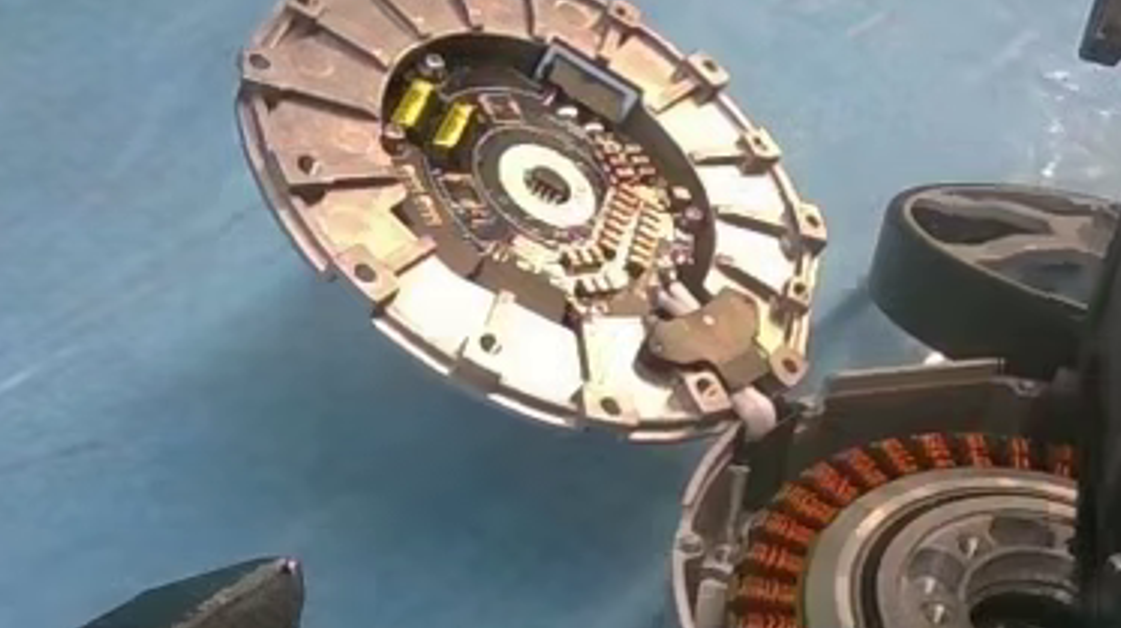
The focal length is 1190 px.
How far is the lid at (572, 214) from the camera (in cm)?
16.7
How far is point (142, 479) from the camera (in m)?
0.19
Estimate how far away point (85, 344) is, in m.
0.21
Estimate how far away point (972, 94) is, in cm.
31.3
